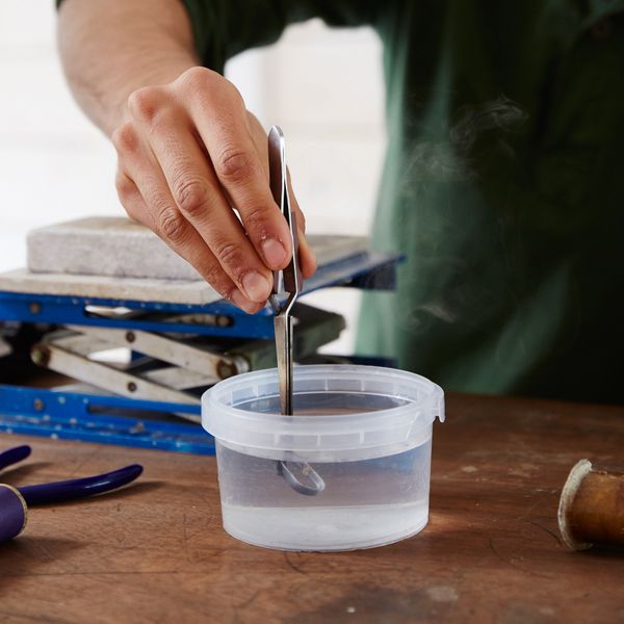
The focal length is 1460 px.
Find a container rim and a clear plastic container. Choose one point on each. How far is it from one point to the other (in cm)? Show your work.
Container rim: at (322, 424), depth ~ 63.5 cm
Clear plastic container: at (325, 457), depth ~ 64.1 cm
Offset across the image ~ 1.5 cm
Depth offset = 64.1 - 63.5 = 0.6 cm
Distance = sqrt(offset across the image**2 + depth offset**2) = sqrt(1.5**2 + 0.6**2) = 1.6 cm
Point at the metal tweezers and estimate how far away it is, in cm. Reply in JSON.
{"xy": [284, 310], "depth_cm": 67.7}
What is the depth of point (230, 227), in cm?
67.5
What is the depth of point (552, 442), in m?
0.803
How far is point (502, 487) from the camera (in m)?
0.724
